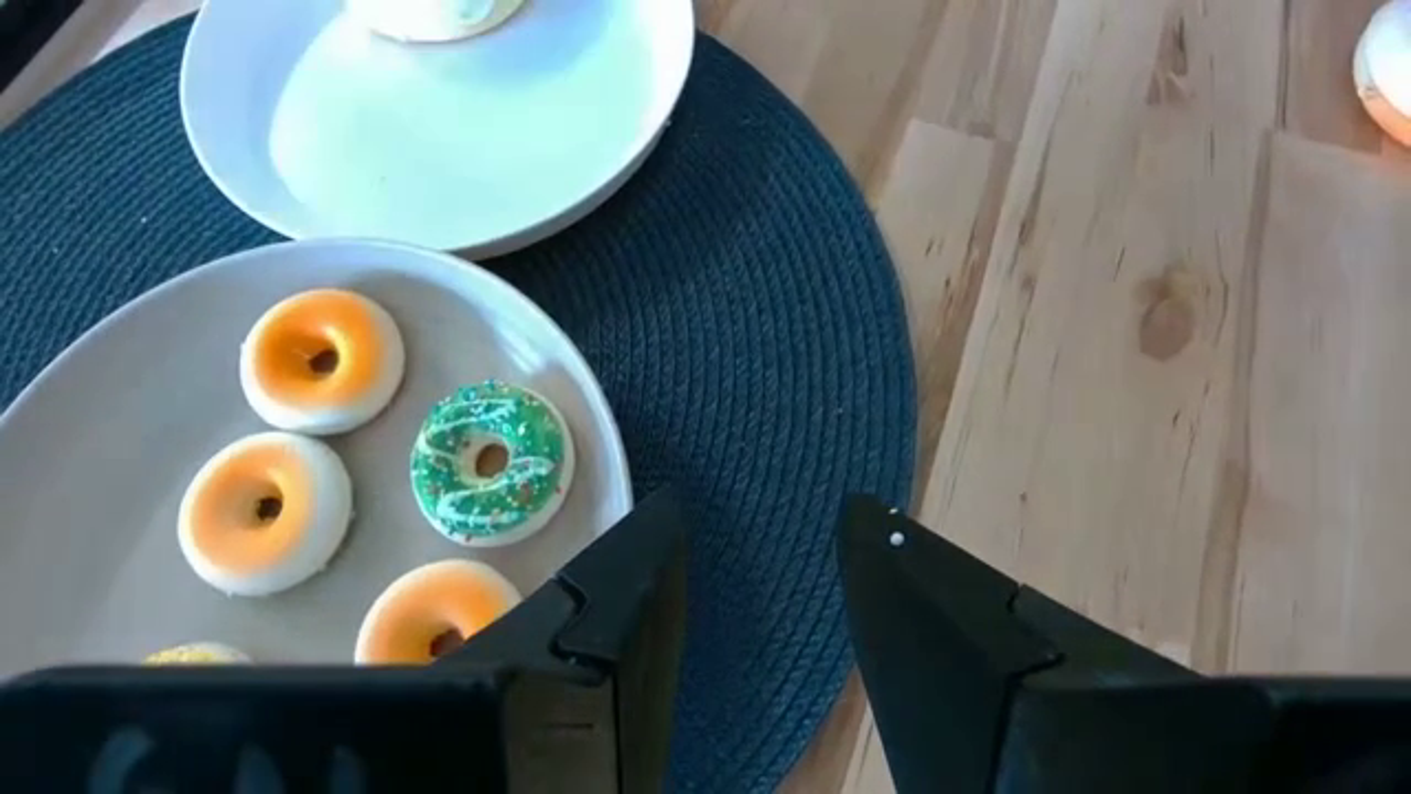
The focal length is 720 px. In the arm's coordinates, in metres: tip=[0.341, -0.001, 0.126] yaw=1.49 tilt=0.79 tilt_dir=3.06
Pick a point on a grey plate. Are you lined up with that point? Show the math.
Grey plate: at (89, 440)
Where the gripper would land, going straight down: (746, 635)
Offset right in the picture ~ -0.208 m
Offset up in the picture ~ 0.057 m
Picture right, in the arm's axes = (cos(yaw), sin(yaw)) = (cos(1.49), sin(1.49)) = (0.081, 0.997)
Picture up, in the arm's axes = (-sin(yaw), cos(yaw)) = (-0.997, 0.081)
Move = offset right * picture right + offset up * picture up = -0.208 * (0.081, 0.997) + 0.057 * (-0.997, 0.081) = (-0.074, -0.203) m
New position = tip + move = (0.341, -0.001) + (-0.074, -0.203) = (0.267, -0.204) m
Length of the move = sqrt((-0.074)**2 + (-0.203)**2) = 0.216 m
Lined up (within 0.02 m)? 0.216 >= 0.02, so no
